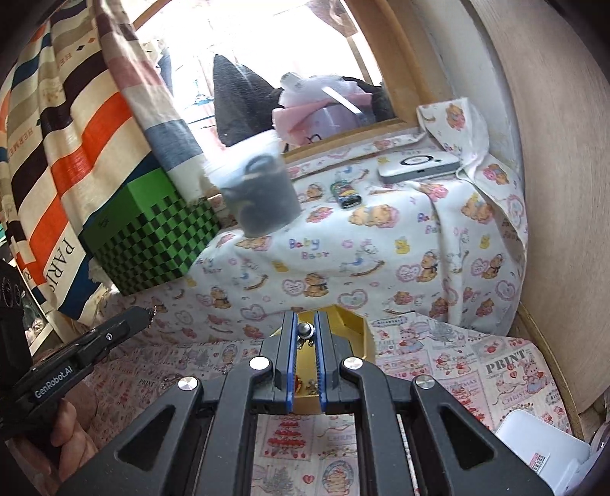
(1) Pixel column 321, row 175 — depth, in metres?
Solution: Looks like 0.305 metres.
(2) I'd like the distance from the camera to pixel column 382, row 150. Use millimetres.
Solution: Maybe 280 millimetres.
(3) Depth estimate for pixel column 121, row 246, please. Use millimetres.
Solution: The camera is 242 millimetres from pixel column 121, row 246.
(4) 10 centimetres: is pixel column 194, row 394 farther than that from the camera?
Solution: No.
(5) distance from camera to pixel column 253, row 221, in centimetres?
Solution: Approximately 25.4 centimetres.
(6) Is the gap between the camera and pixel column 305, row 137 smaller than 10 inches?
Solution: No.
